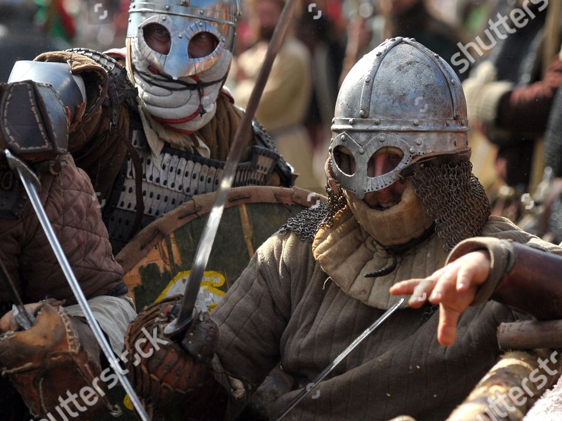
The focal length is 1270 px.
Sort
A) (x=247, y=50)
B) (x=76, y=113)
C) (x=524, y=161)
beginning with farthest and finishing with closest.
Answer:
(x=247, y=50)
(x=524, y=161)
(x=76, y=113)

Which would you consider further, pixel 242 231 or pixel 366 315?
pixel 242 231

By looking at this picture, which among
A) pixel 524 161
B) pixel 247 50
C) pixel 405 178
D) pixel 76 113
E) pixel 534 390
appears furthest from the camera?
pixel 247 50

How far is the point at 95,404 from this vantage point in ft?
11.5

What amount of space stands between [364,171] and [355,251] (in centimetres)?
29

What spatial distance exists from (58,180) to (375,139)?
38.5 inches

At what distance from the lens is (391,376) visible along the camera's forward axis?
3508mm

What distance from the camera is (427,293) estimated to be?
3.05 m

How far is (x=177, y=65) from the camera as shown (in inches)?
198

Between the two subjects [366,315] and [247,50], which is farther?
[247,50]

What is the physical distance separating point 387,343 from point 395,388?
15cm

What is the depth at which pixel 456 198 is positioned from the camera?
3560 mm

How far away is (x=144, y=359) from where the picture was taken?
3.47 metres

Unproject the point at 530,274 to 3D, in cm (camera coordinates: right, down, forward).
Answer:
(60, 15, 301)

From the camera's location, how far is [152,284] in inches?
183

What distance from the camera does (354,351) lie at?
3.63m

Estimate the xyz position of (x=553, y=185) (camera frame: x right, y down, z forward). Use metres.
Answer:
(1.36, -0.13, 6.27)

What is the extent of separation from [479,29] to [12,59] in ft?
21.0

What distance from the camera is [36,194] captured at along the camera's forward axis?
3497mm

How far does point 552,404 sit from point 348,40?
7487 mm

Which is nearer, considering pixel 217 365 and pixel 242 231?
pixel 217 365

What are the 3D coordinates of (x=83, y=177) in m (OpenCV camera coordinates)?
(-0.62, -0.10, 4.02)

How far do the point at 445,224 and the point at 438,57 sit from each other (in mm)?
504
